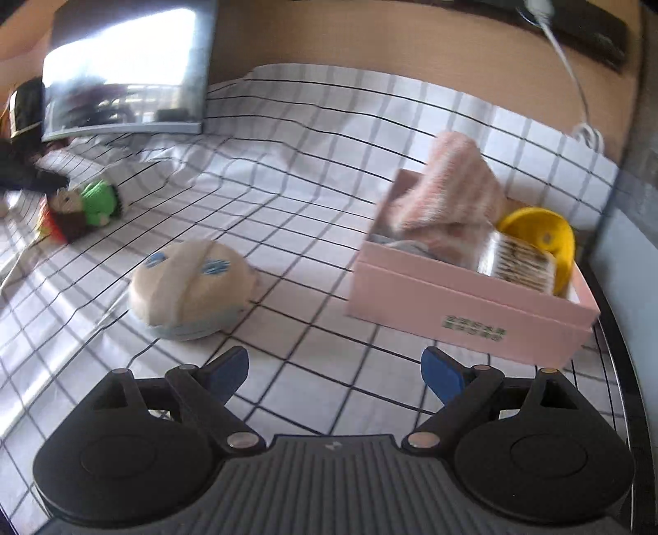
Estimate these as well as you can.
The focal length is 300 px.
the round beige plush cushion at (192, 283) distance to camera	19.7 cm
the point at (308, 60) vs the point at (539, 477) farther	The point at (308, 60)
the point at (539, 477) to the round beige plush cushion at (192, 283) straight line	21.1 cm
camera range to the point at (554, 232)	23.4 cm
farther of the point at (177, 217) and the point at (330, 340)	The point at (177, 217)
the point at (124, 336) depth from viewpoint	19.1 cm
